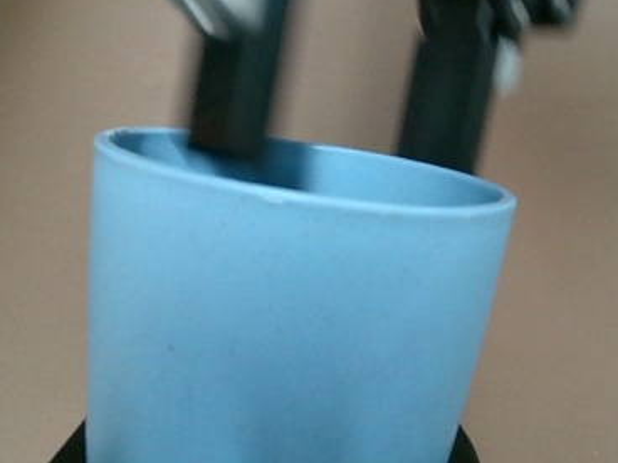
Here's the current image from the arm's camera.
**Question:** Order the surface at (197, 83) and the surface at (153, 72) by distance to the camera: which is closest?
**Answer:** The surface at (197, 83).

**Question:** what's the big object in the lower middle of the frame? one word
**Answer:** Cup

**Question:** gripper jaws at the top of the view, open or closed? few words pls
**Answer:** Open, fingers apart

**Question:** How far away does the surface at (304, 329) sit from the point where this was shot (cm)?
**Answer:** 10.4 cm.

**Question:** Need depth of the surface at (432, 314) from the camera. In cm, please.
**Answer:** 10.8 cm.

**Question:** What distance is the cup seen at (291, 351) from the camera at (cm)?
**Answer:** 10.5 cm.

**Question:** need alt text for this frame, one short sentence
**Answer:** A light blue cup with two dark gripper fingers at its rim against a plain tan background.

